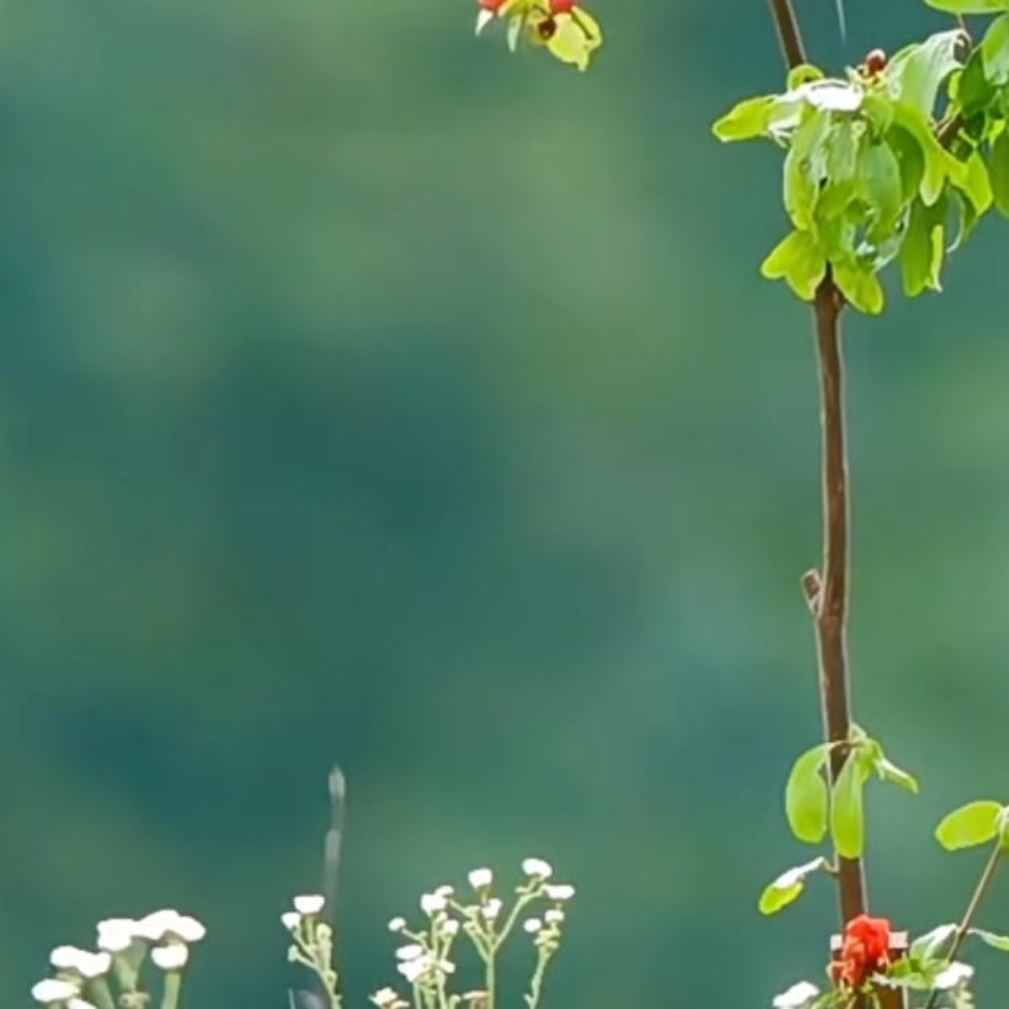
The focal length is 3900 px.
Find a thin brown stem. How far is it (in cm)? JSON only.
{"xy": [822, 310], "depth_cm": 155.6}
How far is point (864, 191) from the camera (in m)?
1.45
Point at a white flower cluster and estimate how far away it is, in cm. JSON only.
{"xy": [118, 942], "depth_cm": 156.4}
